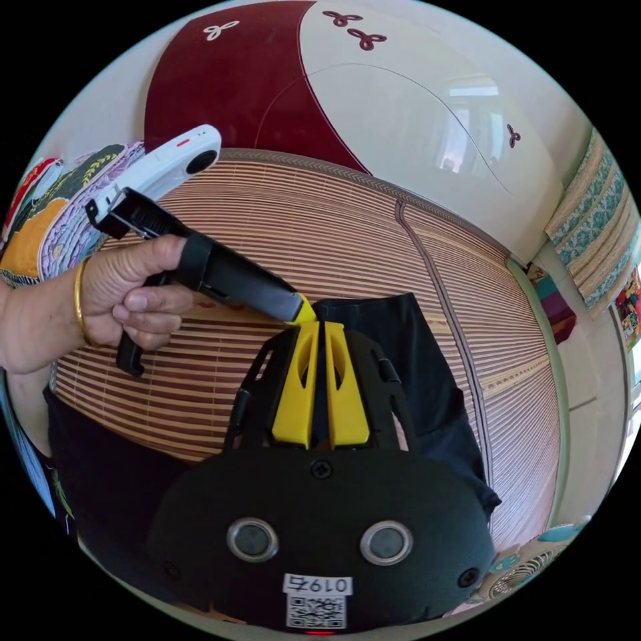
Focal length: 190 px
<question>Work out how far pixel <443, 230> is from the camera's viewpoint. [cm] Digits only.</question>
<answer>58.3</answer>
<question>i need the depth for pixel <278, 244>
[cm] Digits only.</question>
<answer>33.4</answer>
<question>Depth estimate for pixel <455, 426>, please. [cm] Digits only.</question>
<answer>22.9</answer>
<question>How far does the camera sit from pixel <290, 191>? [cm] Digits only.</question>
<answer>45.1</answer>
